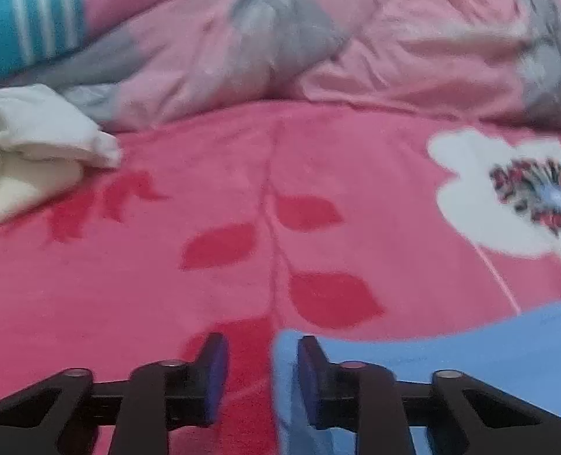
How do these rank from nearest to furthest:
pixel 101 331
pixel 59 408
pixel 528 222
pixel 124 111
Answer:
pixel 59 408
pixel 101 331
pixel 528 222
pixel 124 111

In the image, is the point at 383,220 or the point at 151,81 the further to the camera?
the point at 151,81

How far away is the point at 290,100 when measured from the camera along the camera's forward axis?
496 mm

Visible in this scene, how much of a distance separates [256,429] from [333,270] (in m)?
0.113

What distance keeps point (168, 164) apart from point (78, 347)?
0.203 metres

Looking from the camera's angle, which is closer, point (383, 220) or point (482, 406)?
point (482, 406)

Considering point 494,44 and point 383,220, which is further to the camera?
point 494,44

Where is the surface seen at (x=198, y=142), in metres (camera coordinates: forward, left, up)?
(0.392, 0.075, 0.079)

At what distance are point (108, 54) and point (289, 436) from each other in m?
0.436

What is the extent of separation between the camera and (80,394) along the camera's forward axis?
84mm

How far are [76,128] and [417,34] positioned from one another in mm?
390

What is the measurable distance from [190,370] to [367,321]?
0.423 ft

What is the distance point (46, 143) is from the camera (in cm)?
30.6

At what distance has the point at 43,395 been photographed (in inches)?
3.26

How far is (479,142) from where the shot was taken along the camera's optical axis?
0.402m

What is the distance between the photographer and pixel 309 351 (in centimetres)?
12.3

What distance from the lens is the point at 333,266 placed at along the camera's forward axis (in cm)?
25.2

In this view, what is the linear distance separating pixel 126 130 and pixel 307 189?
8.44 inches

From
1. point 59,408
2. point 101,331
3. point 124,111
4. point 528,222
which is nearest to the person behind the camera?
point 59,408

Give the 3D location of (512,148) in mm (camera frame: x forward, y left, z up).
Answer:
(395, -237, 82)

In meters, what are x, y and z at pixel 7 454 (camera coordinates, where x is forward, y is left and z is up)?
(0.057, 0.047, -0.039)

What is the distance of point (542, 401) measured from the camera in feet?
0.492

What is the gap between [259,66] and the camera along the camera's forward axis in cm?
45.9
